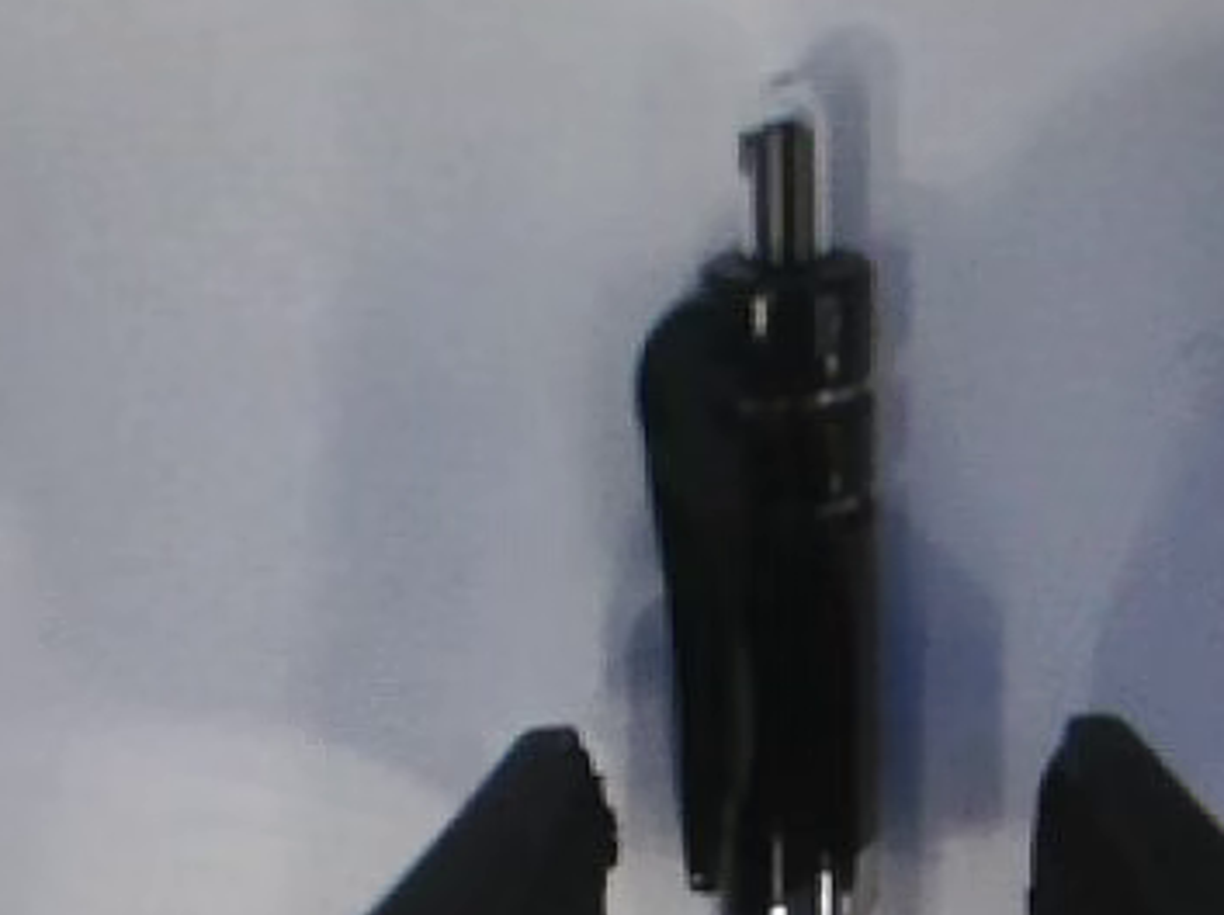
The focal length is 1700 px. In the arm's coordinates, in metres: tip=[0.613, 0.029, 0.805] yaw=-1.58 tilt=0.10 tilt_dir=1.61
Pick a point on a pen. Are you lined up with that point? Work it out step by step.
Pen: pixel (792, 552)
Spot straight below the gripper: (805, 772)
Offset right in the picture: about -0.001 m
Offset up in the picture: about 0.019 m
Picture right, in the arm's axes = (cos(yaw), sin(yaw)) = (cos(-1.58), sin(-1.58)) = (-0.009, -1.000)
Picture up, in the arm's axes = (-sin(yaw), cos(yaw)) = (1.000, -0.009)
Move = offset right * picture right + offset up * picture up = -0.001 * (-0.009, -1.000) + 0.019 * (1.000, -0.009) = (0.019, 0.001) m
Goal = tip + move = (0.613, 0.029) + (0.019, 0.001) = (0.632, 0.030) m
Length of the move = sqrt(0.019^2 + 0.001^2) = 0.019 m
Lined up (within 0.02 m)? 0.019 < 0.02, so yes
